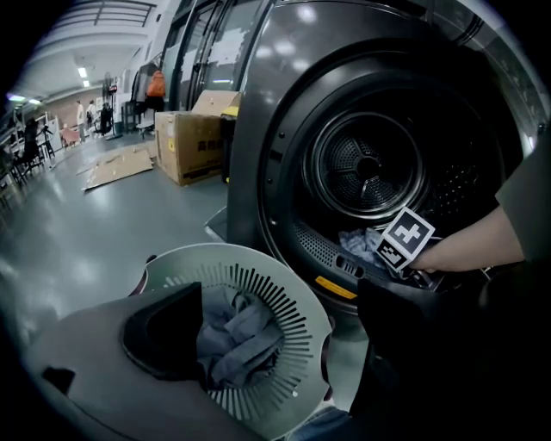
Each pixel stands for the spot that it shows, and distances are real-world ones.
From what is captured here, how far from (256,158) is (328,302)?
0.334 meters

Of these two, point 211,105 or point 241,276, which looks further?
point 211,105

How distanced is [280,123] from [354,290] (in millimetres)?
337

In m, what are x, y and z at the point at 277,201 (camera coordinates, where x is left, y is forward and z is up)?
(0.002, 0.220, 0.030)

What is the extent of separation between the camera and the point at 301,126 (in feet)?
0.467

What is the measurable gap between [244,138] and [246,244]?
22.3 centimetres

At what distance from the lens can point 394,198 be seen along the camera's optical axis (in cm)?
48.6

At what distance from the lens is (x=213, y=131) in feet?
2.514

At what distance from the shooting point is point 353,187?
556mm

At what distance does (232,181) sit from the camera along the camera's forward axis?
0.767 feet

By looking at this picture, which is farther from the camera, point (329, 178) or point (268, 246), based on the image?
point (329, 178)

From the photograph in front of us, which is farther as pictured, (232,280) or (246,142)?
(232,280)

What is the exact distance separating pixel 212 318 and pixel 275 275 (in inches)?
8.49

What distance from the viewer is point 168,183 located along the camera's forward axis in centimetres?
76.0

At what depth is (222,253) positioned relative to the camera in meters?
0.256

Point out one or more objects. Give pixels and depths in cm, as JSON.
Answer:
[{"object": "basket", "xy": [293, 314], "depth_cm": 26.6}]

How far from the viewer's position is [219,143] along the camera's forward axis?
87.0 cm

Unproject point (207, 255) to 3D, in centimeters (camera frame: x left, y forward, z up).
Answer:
(15.0, 24.8, -7.5)
